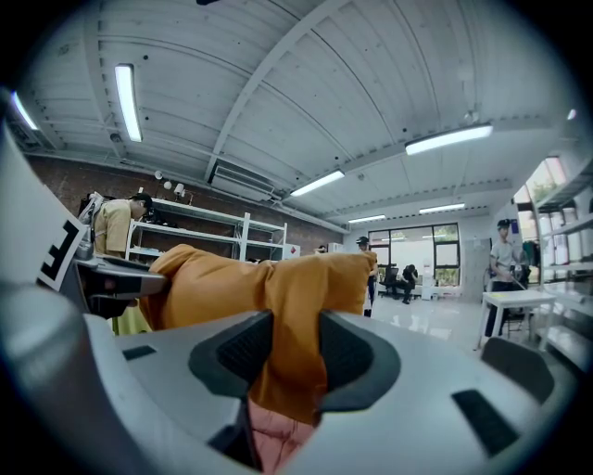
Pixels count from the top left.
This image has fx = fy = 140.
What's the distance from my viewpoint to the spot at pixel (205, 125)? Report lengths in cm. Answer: roughly 146.1 cm
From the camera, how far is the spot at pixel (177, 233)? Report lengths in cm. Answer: roughly 212.7 cm
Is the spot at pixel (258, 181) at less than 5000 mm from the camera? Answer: yes
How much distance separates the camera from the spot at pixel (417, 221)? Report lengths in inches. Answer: roughly 153.9 in
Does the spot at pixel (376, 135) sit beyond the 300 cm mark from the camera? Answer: no
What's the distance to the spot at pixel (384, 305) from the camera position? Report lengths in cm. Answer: roughly 334.6 cm
